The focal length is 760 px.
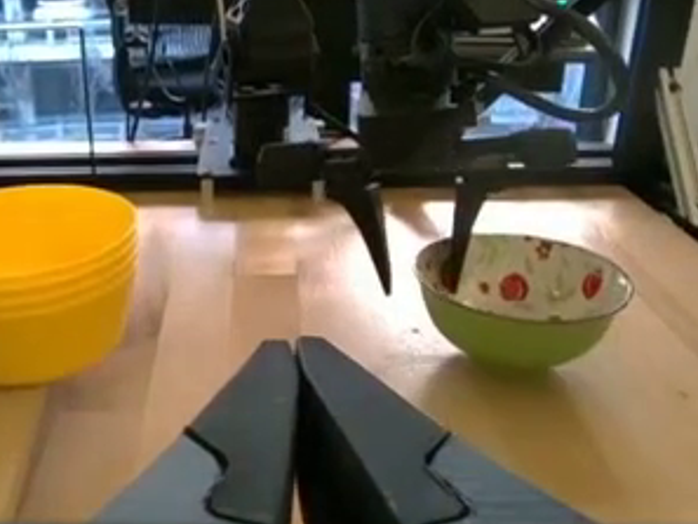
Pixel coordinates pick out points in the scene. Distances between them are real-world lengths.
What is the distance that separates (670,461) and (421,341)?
0.151 metres

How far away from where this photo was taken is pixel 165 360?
0.450 m

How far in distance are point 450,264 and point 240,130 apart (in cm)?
31.3

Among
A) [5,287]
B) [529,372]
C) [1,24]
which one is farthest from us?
[1,24]

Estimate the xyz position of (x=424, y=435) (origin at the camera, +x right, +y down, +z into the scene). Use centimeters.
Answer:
(0.7, 1.7, 7.6)

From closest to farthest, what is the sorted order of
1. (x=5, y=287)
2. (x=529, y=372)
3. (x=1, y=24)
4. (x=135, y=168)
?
(x=5, y=287)
(x=529, y=372)
(x=135, y=168)
(x=1, y=24)

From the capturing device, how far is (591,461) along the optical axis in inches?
15.42

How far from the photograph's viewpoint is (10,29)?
2.830 metres

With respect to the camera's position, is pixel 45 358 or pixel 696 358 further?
pixel 696 358

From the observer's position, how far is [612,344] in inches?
19.78

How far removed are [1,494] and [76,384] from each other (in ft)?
0.441

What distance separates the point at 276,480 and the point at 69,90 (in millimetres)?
3175

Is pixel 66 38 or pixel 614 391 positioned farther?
pixel 66 38

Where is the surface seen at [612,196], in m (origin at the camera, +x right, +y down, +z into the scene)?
(0.241, -0.062, 0.760)

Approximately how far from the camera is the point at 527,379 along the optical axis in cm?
45.8

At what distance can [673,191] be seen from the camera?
2.400ft

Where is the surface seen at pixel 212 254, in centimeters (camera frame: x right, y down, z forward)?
(-11.0, -0.6, 60.0)

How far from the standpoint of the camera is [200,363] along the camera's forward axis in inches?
17.69

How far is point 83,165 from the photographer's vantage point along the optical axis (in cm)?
74.2

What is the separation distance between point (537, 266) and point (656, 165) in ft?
1.006

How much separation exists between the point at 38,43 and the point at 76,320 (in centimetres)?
292.5

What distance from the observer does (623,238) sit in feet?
2.187

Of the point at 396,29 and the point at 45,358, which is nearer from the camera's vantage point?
the point at 45,358
